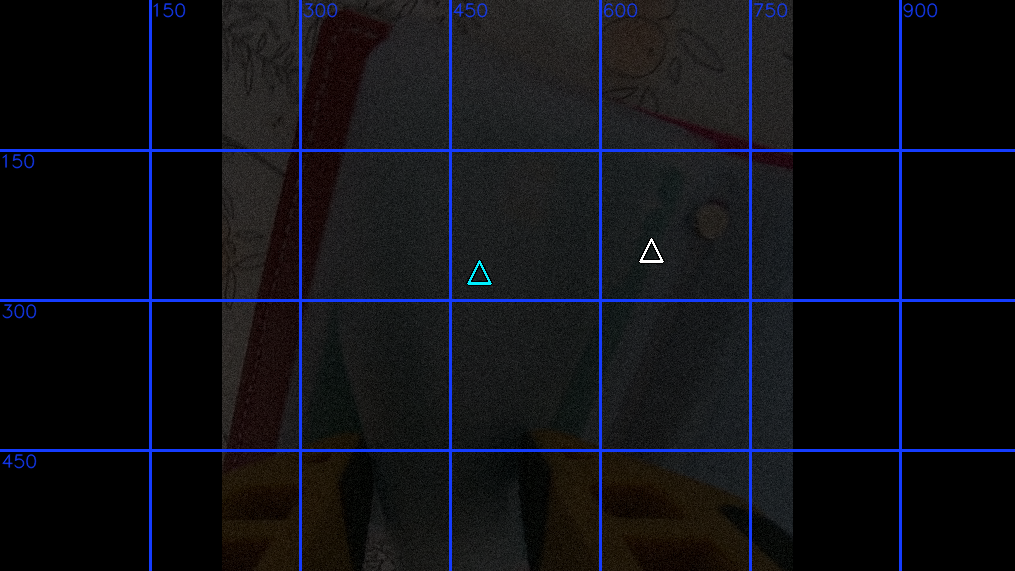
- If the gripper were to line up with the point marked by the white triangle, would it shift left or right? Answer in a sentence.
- To grasp the point marked by the white triangle, the jaws have to slide right.
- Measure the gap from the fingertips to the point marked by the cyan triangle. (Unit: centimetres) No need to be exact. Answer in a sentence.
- The distance from the fingertips to the point marked by the cyan triangle is 4 cm.
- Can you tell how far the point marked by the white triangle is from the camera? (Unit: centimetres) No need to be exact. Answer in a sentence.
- The distance from the camera to the point marked by the white triangle comes out to 9 cm.
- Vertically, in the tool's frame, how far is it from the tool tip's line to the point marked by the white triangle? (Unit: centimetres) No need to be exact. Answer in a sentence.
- The gripper-frame vertical offset from the gripper line to the point marked by the white triangle comes out to 4 cm up.
